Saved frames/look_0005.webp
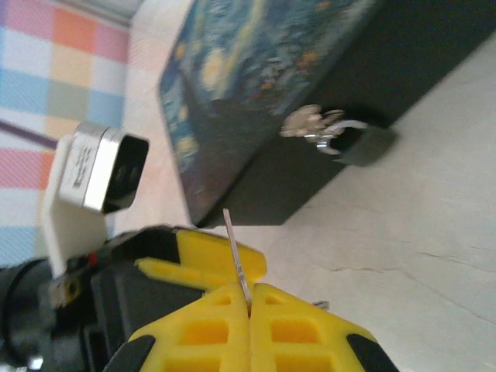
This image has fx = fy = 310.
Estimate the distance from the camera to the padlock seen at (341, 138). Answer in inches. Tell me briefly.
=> 7.2 inches or so.
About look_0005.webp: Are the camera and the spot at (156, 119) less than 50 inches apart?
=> Yes.
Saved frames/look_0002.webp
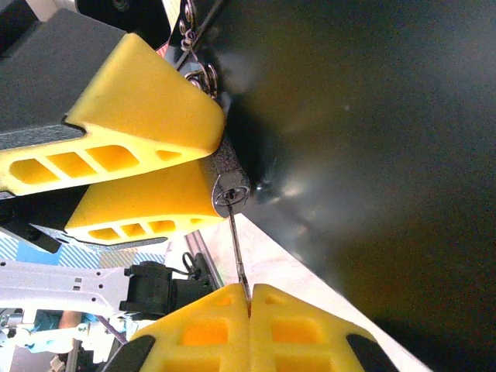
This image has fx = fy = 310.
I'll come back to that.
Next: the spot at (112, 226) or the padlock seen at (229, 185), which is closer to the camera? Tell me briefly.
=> Pretty sure it's the padlock seen at (229, 185).
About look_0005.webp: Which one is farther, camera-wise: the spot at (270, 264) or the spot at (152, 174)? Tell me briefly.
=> It would be the spot at (152, 174).
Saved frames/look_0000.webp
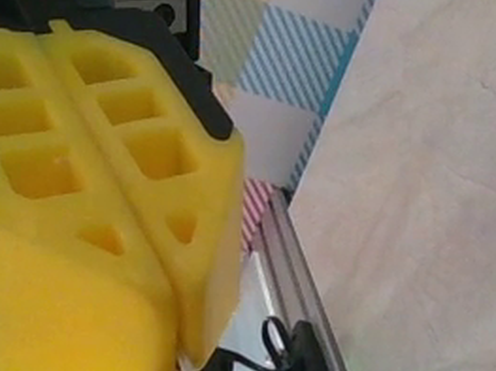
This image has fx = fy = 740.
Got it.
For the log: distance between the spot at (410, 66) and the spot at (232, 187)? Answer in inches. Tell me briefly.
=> That's roughly 17.6 inches.
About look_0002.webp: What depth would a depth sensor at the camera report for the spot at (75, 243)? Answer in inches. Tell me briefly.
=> It's 4.8 inches away.
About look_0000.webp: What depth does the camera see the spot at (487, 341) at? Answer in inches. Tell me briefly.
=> Looks like 14.3 inches.
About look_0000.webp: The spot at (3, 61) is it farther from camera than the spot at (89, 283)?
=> Yes.
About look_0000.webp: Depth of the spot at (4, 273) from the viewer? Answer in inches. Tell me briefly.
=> About 3.9 inches.
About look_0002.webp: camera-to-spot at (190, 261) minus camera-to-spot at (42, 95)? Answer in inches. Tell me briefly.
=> It's 20.3 inches deeper.
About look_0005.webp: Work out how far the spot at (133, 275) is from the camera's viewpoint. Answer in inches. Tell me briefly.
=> Estimated at 4.8 inches.
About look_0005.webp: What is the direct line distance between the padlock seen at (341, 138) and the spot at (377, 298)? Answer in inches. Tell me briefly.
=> My estimate is 4.3 inches.
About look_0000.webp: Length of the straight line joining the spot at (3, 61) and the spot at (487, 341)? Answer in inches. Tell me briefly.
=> My estimate is 11.9 inches.
